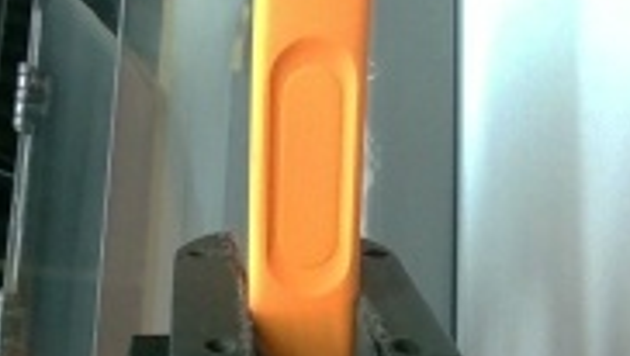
Query: Say how far the orange case at x=316, y=146 is from the grey box at x=77, y=108.
(A) 1817 mm
(B) 277 mm
(C) 971 mm
(D) 519 mm
Result: B
Query: How far would I have to move to get from the point at x=330, y=288 to the point at x=590, y=43 in a straight line?
(A) 82 mm
(B) 123 mm
(C) 185 mm
(D) 55 mm
Result: B
Query: depth of the point at x=53, y=126
(A) 958 mm
(B) 330 mm
(C) 672 mm
(D) 471 mm
Result: B
Query: Tell me the distance from the viewpoint to the point at x=372, y=212.
(A) 356 mm
(B) 249 mm
(C) 174 mm
Result: B
Query: Measure the point at x=271, y=243 to the point at x=372, y=212, straight line.
(A) 71 mm
(B) 163 mm
(C) 108 mm
(D) 47 mm
Result: B
Query: Say whether the grey box at x=77, y=108 is located less than 600 mm from the camera that shot this.
(A) Yes
(B) No
Result: A
Query: Of the orange case at x=316, y=146 and the point at x=590, y=43, which is a longer way from the camera?
(A) the orange case at x=316, y=146
(B) the point at x=590, y=43
Result: B
